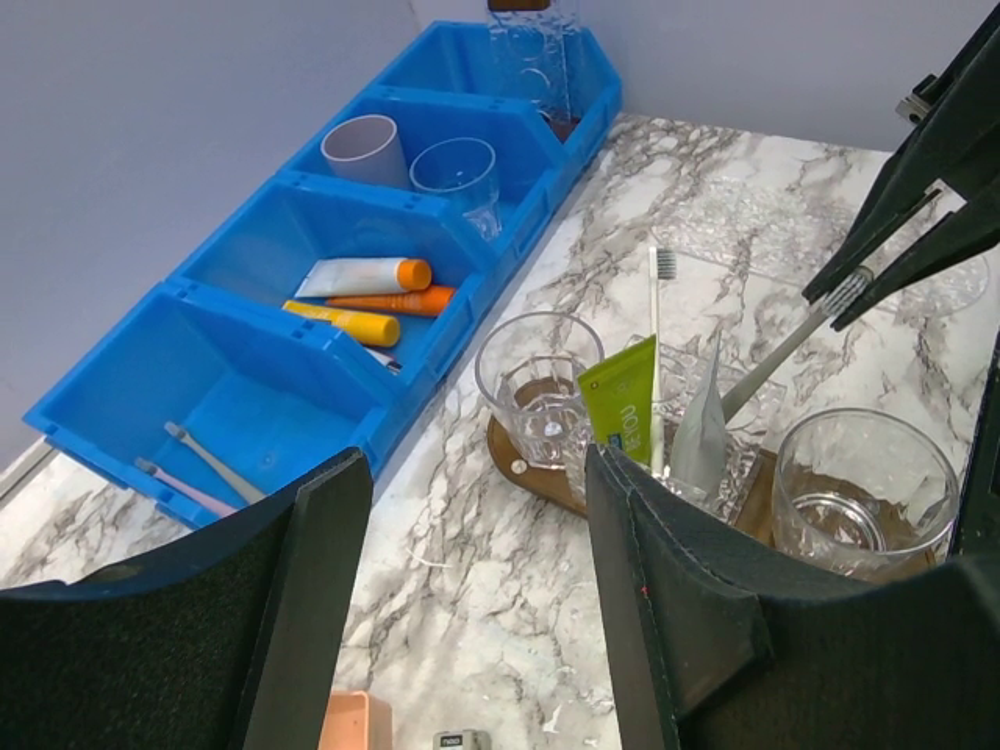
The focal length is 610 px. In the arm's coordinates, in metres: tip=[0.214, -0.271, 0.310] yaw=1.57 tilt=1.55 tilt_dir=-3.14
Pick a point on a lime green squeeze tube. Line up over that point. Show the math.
Lime green squeeze tube: pixel (616, 386)
Spot straight below the gripper: (585, 706)
Offset right in the picture ≈ 0.042 m
Offset up in the picture ≈ 0.119 m
Picture right, in the arm's axes = (cos(yaw), sin(yaw)) = (cos(1.57), sin(1.57)) = (0.001, 1.000)
Picture up, in the arm's axes = (-sin(yaw), cos(yaw)) = (-1.000, 0.001)
Move = offset right * picture right + offset up * picture up = 0.042 * (0.001, 1.000) + 0.119 * (-1.000, 0.001) = (-0.119, 0.042) m
Target = tip + move = (0.214, -0.271) + (-0.119, 0.042) = (0.095, -0.229) m
Distance to move = sqrt((-0.119)^2 + 0.042^2) = 0.126 m
Lined up before the move (within 0.02 m)? 0.126 >= 0.02, so no
